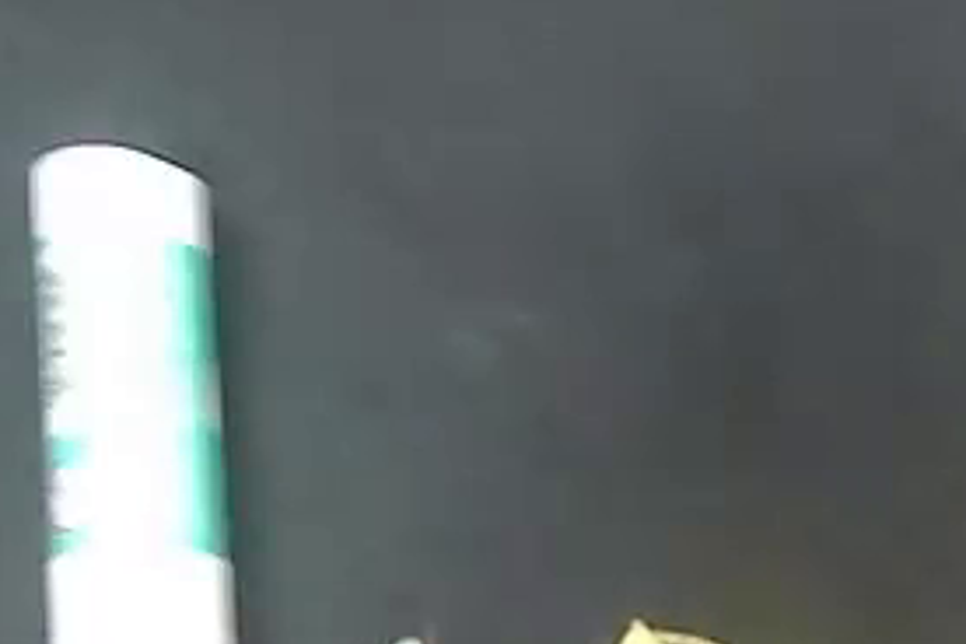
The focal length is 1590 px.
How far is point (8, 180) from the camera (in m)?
0.238
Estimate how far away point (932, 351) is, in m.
0.252
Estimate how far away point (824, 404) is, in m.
0.247
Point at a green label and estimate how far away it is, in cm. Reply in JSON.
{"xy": [131, 439], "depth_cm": 21.4}
